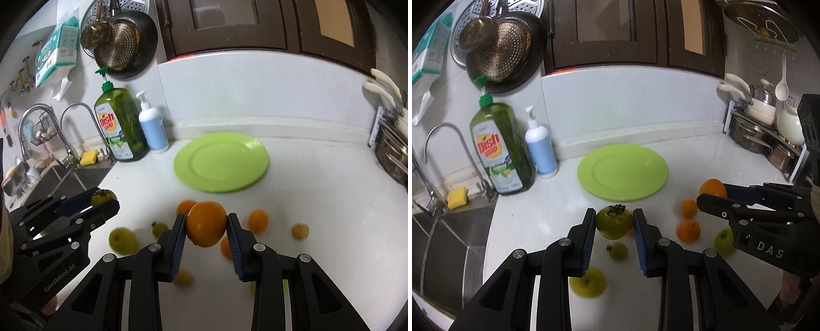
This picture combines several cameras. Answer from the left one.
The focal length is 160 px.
Give the 3D distance separating the worktop at <319, 203> and the empty green plate at <221, 162>. Roughly is fine. approx. 24 centimetres
Need depth of the surface at <224, 99> from the camera. Roughly is fine. approx. 41 centimetres
distance from camera to the worktop at <319, 203>? Roughly is fine. approx. 24 centimetres
Along the viewing direction, how far away is the surface at <124, 132>? Roughly is fine. approx. 38 centimetres
Estimate, in the real 3D scene, the distance from the surface at <224, 99> to the surface at <238, 228>. Roughly is fine. approx. 39 centimetres
